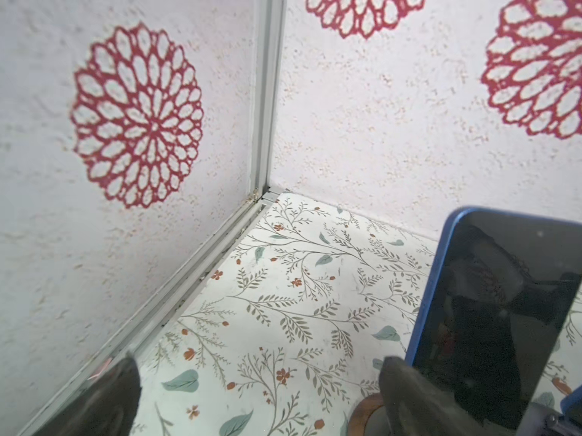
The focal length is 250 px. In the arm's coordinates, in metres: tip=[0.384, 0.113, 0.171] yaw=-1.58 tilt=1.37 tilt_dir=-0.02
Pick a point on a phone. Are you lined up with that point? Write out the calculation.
Phone: at (512, 262)
Where the gripper would land if it went straight down: below the image
Error right in the image ≈ 0.132 m
Error up in the image ≈ 0.050 m
Image right, in the arm's axes = (cos(yaw), sin(yaw)) = (cos(-1.58), sin(-1.58)) = (-0.009, -1.000)
Image up, in the arm's axes = (-sin(yaw), cos(yaw)) = (1.000, -0.009)
Move = error right × image right + error up × image up = 0.132 × (-0.009, -1.000) + 0.050 × (1.000, -0.009) = (0.049, -0.132) m
Target = tip + move = (0.384, 0.113) + (0.049, -0.132) = (0.433, -0.019) m
Distance to move = √(0.049² + (-0.132)²) = 0.141 m
Lined up (within 0.02 m)? 0.141 ≥ 0.02, so no
